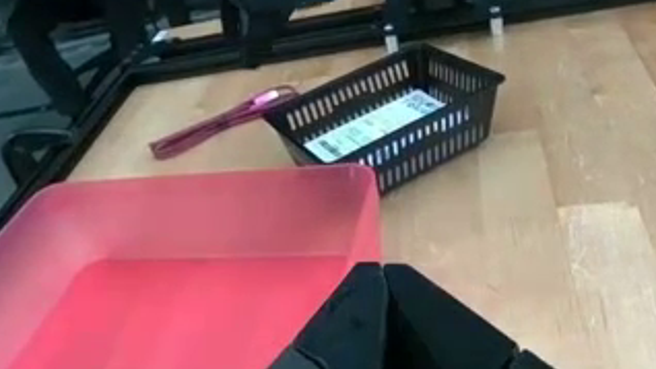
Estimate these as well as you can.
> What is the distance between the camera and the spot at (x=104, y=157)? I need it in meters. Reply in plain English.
The spot at (x=104, y=157) lies at roughly 0.649 meters from the camera.
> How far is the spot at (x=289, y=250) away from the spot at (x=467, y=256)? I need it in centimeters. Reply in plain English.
As the crow flies, the spot at (x=289, y=250) to the spot at (x=467, y=256) is 11.8 centimeters.
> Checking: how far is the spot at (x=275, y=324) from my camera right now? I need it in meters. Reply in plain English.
Looking through the camera, the spot at (x=275, y=324) is about 0.407 meters away.
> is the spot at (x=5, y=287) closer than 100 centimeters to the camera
yes
